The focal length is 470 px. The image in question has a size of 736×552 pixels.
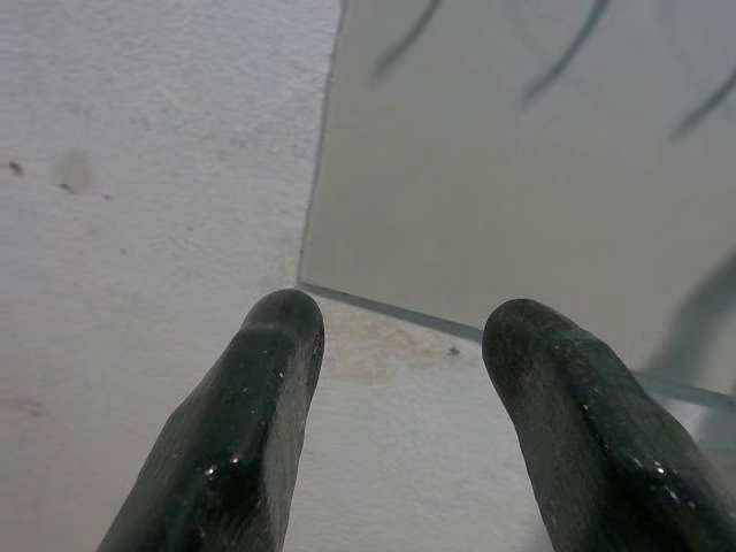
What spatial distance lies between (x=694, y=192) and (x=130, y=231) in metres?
0.286

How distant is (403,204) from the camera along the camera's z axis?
0.227 meters

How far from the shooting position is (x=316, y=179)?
233mm

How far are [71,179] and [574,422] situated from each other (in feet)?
0.964

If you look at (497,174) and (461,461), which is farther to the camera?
(461,461)

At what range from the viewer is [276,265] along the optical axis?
25.6 cm

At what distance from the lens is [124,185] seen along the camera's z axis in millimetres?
260

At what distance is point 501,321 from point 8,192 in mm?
312

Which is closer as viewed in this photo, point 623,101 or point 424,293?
point 623,101

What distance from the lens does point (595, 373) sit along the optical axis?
0.227ft

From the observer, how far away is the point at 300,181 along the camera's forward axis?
0.773ft

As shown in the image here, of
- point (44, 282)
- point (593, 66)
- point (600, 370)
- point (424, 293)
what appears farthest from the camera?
point (44, 282)

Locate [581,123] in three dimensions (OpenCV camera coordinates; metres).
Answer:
(0.087, -0.064, 0.197)

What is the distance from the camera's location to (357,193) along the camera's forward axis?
23.0 cm

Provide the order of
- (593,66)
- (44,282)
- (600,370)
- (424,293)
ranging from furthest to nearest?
(44,282) > (424,293) > (593,66) > (600,370)

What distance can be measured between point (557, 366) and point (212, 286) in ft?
0.761

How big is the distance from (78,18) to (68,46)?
0.016 m

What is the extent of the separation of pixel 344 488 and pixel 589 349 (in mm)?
267

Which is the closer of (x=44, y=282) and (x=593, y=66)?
(x=593, y=66)

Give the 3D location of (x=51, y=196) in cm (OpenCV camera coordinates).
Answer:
(-19.0, -4.7, 27.3)

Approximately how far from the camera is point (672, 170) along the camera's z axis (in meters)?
0.196

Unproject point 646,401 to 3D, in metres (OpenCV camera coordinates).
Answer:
(0.038, 0.018, 0.065)

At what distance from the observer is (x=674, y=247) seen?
207mm
